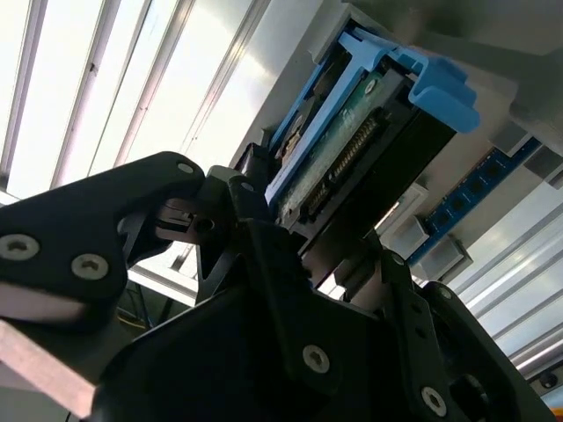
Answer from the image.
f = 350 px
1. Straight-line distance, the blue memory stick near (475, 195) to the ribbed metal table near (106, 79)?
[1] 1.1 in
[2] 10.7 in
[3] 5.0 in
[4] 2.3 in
2
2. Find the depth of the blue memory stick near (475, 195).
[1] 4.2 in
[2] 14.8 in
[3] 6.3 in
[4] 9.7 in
4
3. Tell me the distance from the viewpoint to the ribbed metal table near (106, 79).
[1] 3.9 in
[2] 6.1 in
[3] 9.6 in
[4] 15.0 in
3
